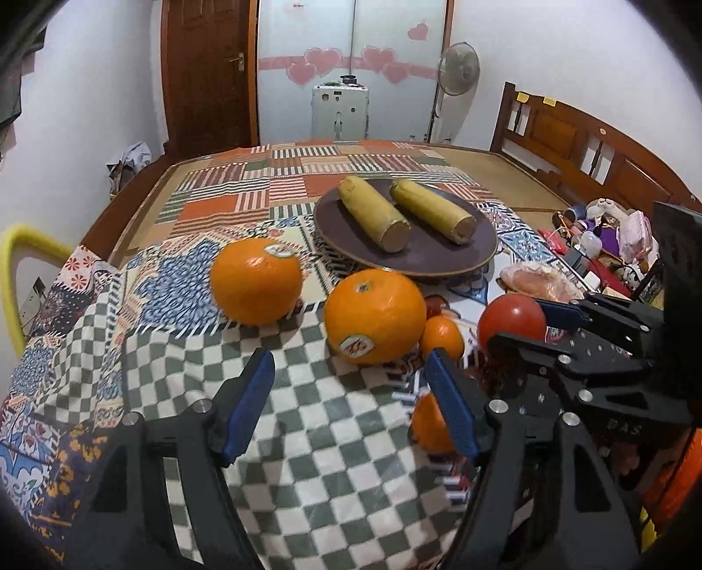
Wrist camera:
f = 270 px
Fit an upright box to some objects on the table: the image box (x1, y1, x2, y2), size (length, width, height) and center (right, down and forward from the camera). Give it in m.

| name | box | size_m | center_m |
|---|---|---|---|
| orange fruit | [324, 269, 426, 364] | [0.056, 0.048, 0.051] | [0.013, 0.027, 0.164] |
| orange fruit | [210, 238, 303, 326] | [0.059, 0.040, 0.057] | [-0.062, 0.005, 0.179] |

